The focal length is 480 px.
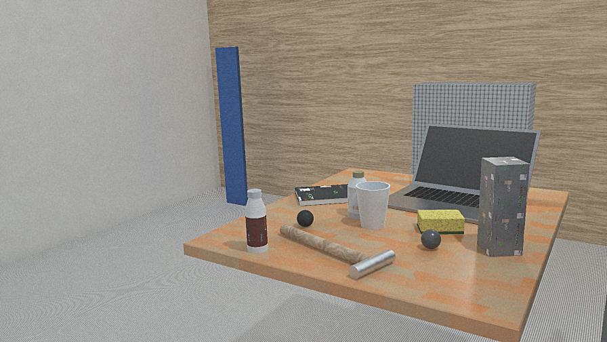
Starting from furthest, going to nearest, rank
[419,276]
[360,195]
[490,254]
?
[360,195], [490,254], [419,276]

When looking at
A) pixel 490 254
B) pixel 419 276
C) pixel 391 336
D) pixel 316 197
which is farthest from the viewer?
pixel 391 336

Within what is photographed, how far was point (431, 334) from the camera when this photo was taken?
2.181 metres

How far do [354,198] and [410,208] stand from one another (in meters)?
0.164

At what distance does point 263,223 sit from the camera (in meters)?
1.038

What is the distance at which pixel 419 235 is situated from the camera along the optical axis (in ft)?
3.667

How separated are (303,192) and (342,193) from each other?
0.117 m

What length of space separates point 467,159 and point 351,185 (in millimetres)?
426

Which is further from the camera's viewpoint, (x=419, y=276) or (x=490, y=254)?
(x=490, y=254)

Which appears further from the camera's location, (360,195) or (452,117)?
(452,117)

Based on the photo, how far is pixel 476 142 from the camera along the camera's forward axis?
1436 millimetres

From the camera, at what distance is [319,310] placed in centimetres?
242.2

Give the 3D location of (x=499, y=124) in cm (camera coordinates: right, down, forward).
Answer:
(87.1, -20.6, 212.6)

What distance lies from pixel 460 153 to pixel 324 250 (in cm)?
64.1

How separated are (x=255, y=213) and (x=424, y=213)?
410mm

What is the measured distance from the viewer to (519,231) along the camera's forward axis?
3.202 feet

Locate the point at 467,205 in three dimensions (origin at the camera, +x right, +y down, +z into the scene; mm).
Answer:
(436, 93, 1275)

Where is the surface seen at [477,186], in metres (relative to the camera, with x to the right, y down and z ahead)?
(0.505, 0.044, 1.390)

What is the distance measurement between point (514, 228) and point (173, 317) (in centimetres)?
189.8

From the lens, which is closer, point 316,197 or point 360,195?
point 360,195

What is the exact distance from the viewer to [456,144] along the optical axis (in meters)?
1.470

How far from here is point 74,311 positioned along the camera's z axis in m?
2.499

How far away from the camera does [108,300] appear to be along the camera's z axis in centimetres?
260.0
